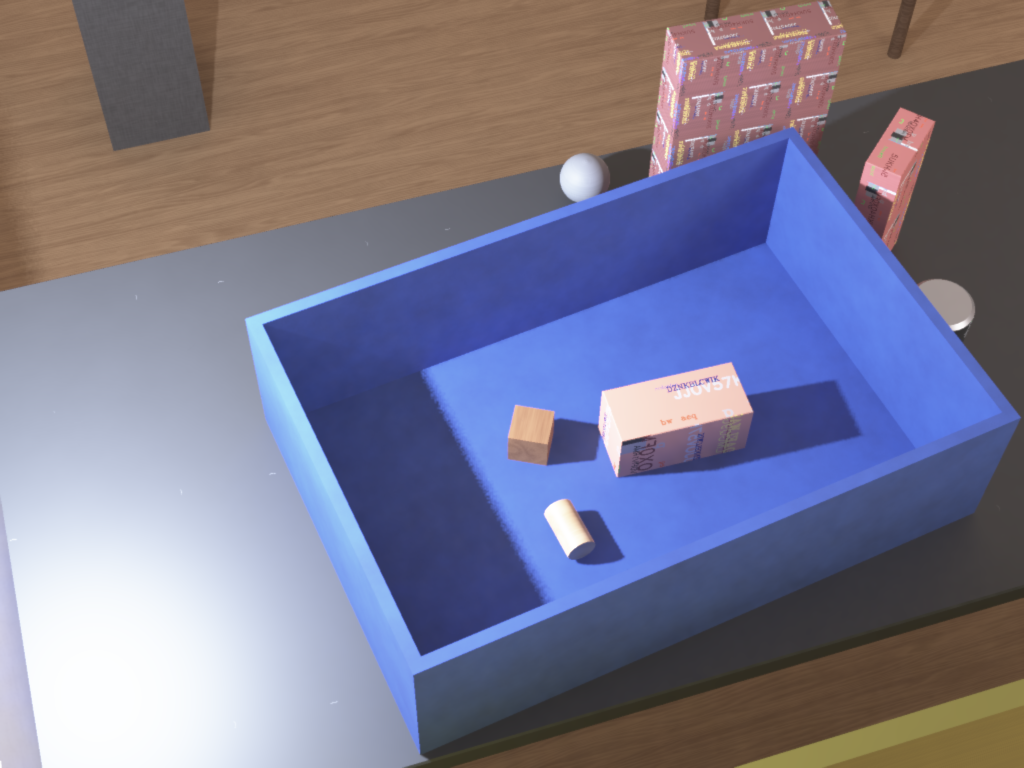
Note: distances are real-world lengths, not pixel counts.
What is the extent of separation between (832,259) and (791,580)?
351 mm

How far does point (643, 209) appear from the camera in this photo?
1.63 meters

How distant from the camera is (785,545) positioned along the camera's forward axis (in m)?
1.44

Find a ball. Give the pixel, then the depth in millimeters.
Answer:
(584,177), 1771 millimeters

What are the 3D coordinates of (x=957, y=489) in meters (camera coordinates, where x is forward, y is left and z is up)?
(1.517, -0.424, -0.100)

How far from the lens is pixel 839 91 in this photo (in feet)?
10.46

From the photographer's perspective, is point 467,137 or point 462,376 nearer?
point 462,376

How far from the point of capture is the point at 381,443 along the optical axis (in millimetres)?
1622

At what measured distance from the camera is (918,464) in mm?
1426

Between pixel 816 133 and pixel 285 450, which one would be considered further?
pixel 816 133

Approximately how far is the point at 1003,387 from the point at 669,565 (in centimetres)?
52.0

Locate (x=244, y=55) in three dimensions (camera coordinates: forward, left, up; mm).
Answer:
(3224, 541, 664)

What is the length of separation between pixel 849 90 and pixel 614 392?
1.81 meters

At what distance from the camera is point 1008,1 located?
334.5 centimetres

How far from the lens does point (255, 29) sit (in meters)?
3.27

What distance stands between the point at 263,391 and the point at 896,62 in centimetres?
206.3

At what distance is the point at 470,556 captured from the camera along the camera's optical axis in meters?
1.55

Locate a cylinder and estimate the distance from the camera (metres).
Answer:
[569, 529], 1.534 metres

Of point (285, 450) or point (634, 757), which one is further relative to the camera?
point (634, 757)
